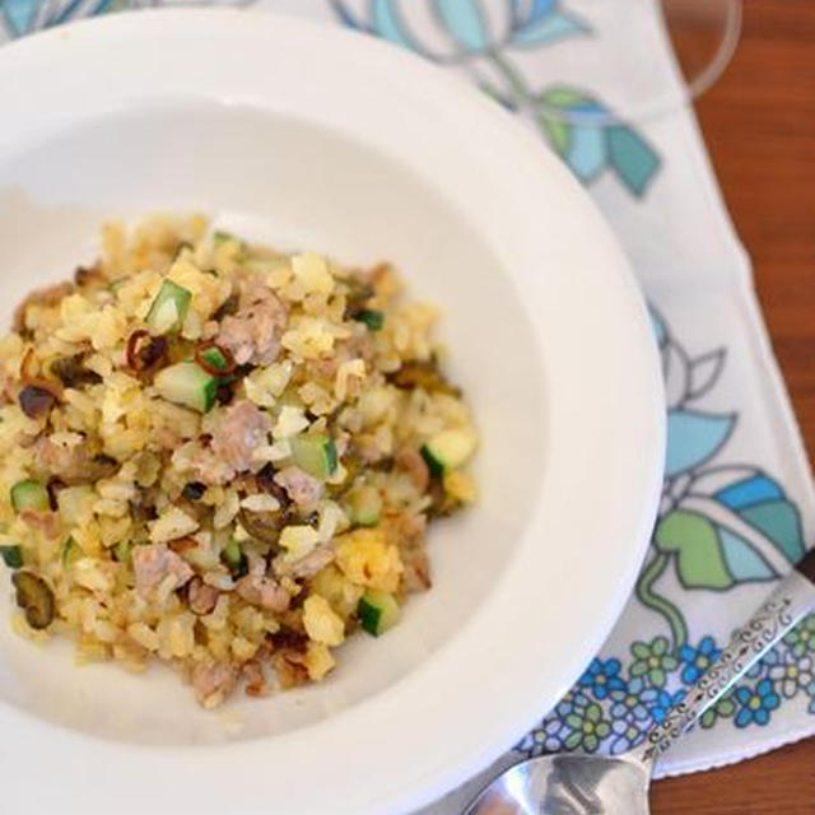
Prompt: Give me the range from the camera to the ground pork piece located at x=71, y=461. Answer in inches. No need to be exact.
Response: 22 in.

